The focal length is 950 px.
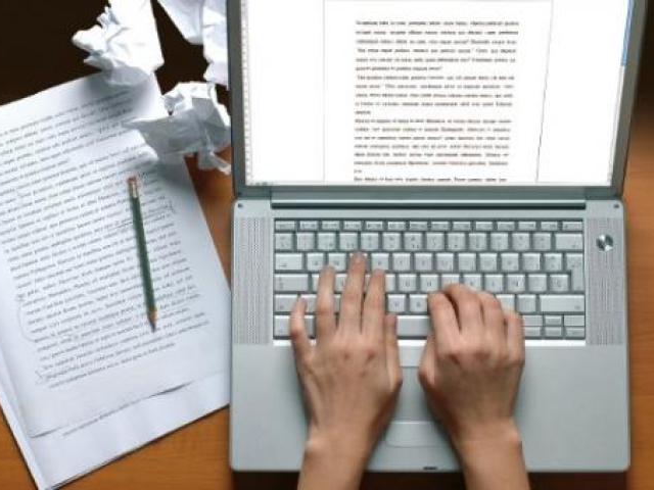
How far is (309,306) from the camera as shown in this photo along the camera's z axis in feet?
2.54

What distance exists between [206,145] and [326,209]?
12 cm

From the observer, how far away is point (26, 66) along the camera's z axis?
811 mm

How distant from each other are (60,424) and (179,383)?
11 cm

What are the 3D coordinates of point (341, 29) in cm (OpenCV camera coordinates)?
(1, -17, 73)

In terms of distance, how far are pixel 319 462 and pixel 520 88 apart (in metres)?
0.34

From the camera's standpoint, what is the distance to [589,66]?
29.0 inches

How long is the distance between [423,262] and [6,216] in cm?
35

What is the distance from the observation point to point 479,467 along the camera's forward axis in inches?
29.6

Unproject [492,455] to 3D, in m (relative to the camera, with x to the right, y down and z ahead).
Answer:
(0.13, 0.17, 0.75)

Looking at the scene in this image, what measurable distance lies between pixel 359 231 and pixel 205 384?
0.61 feet

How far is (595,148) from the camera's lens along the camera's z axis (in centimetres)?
76

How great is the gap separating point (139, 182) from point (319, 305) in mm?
191

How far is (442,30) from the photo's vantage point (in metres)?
0.73

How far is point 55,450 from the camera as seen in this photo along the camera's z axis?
799 mm

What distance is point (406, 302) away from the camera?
77cm

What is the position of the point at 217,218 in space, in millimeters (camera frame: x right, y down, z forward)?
(-95, -22, 816)

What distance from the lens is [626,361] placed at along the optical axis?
769 millimetres
